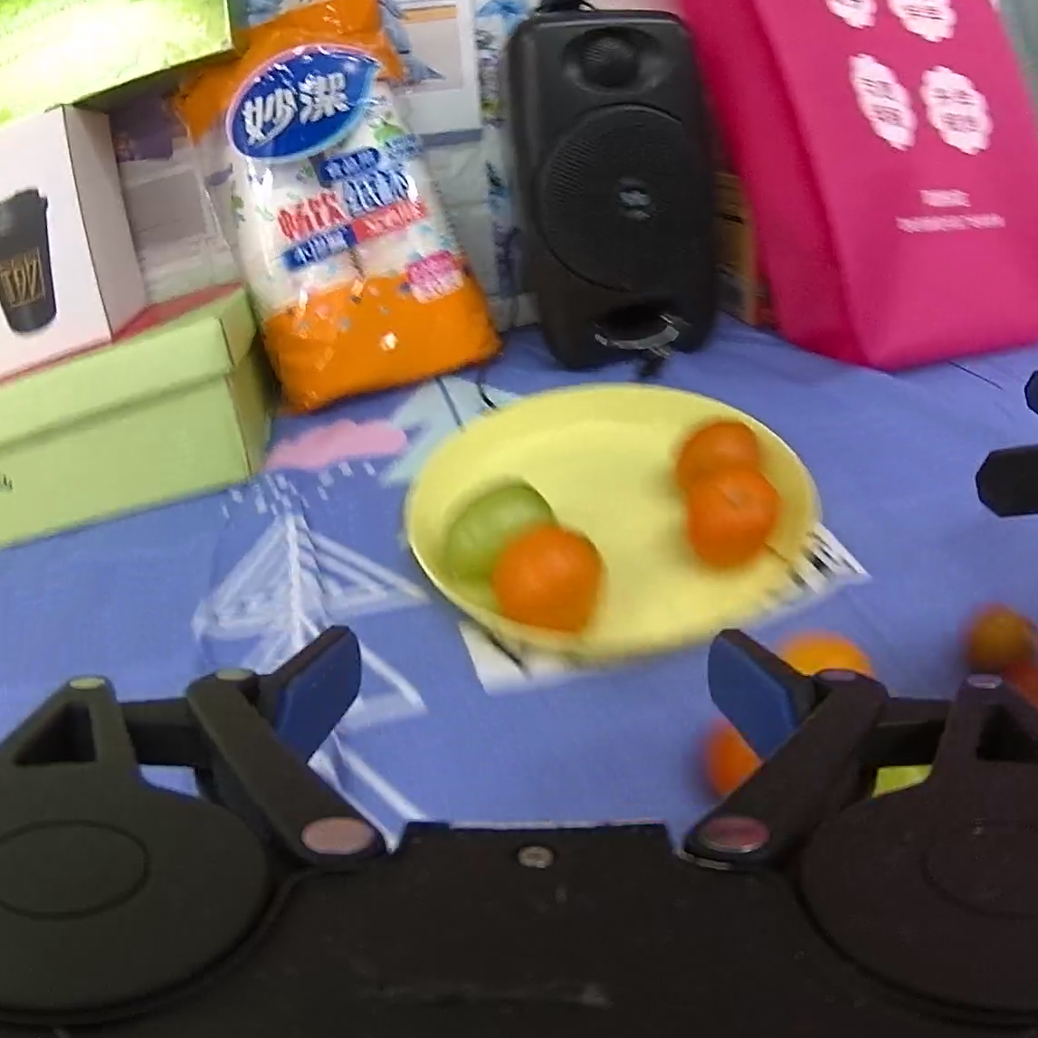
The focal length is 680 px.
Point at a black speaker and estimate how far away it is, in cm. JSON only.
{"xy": [600, 91], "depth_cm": 35.1}
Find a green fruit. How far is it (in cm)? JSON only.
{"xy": [509, 509], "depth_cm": 26.7}
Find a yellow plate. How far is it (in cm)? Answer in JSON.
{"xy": [600, 447], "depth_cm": 35.6}
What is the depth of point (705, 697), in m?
0.221
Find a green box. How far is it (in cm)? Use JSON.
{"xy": [153, 419], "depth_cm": 31.9}
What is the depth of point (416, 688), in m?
0.232
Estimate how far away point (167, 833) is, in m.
0.052
